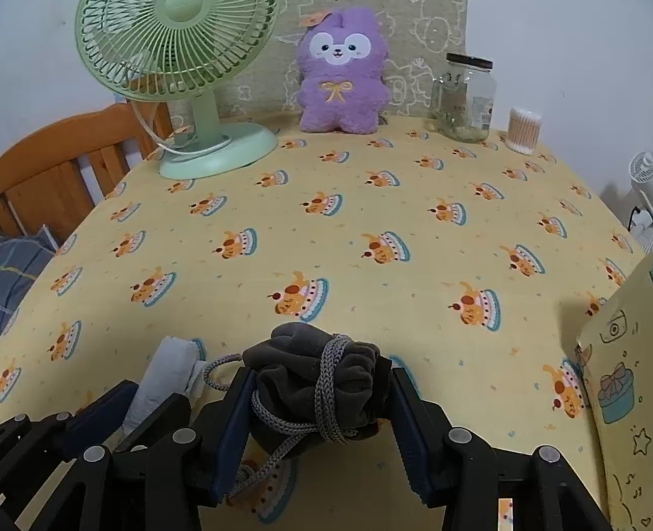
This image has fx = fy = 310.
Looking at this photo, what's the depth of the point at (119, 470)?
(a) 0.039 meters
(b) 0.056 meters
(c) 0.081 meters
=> b
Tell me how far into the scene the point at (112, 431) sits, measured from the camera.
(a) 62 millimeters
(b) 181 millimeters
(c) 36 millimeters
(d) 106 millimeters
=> d
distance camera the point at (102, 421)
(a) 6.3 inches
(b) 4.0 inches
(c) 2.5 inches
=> b
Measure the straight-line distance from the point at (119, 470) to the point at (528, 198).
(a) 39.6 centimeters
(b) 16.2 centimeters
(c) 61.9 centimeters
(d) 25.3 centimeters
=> a
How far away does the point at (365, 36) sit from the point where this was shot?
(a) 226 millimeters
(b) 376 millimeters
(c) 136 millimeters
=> b
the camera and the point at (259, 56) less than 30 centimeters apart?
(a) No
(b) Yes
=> a
